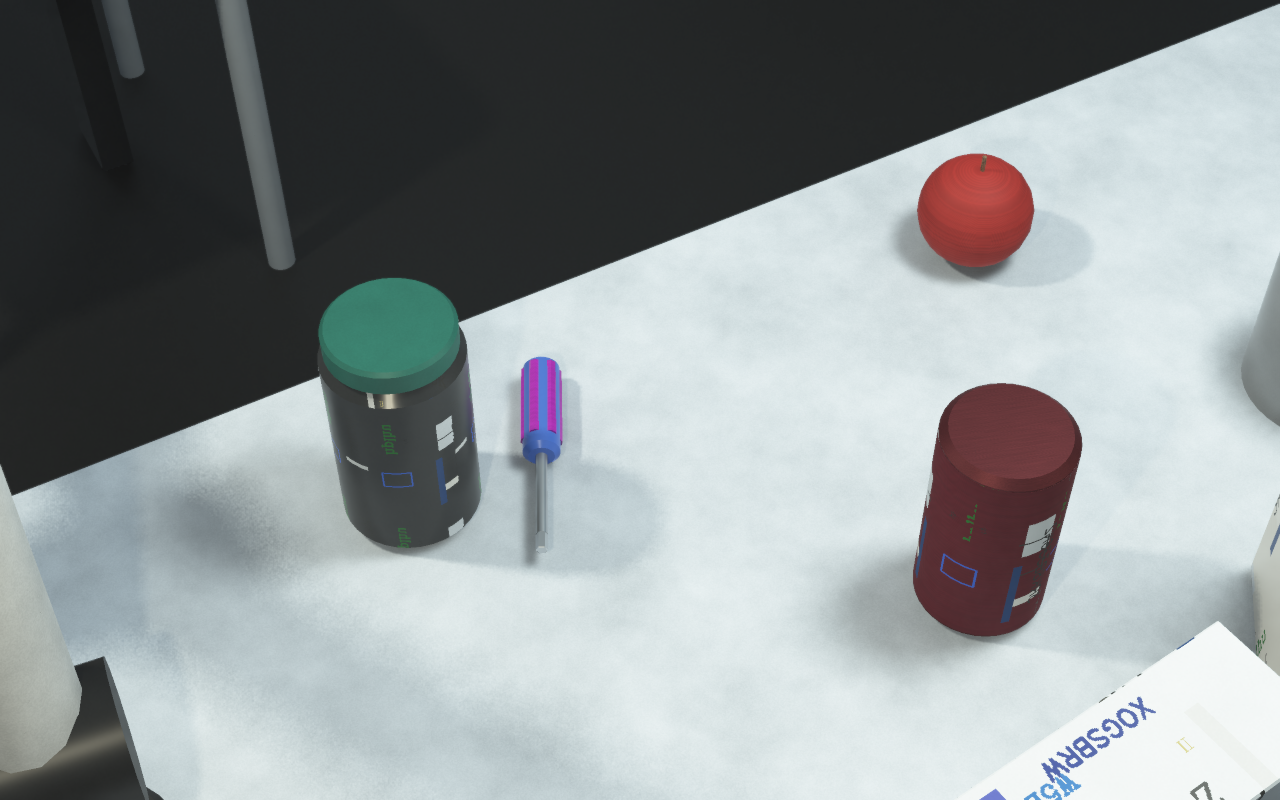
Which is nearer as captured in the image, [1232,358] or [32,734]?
[32,734]

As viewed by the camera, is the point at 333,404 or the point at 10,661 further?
the point at 333,404

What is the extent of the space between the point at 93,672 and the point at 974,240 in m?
0.557

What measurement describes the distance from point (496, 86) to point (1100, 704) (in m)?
1.684

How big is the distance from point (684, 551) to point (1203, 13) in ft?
5.085

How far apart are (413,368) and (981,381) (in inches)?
13.50

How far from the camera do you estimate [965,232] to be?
3.565 feet

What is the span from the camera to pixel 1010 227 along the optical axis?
3.567ft

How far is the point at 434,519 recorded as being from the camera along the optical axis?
38.22 inches

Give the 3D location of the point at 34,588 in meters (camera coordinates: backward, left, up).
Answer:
(-0.712, 0.225, -0.070)

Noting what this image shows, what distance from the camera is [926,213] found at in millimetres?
1101

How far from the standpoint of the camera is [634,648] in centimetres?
94.9

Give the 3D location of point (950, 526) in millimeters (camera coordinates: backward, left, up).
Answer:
(-901, -146, -59)

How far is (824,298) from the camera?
3.642 feet

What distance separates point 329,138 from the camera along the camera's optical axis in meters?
2.140

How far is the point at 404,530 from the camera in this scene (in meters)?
0.972

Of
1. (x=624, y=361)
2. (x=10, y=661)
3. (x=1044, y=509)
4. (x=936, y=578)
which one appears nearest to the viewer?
(x=10, y=661)

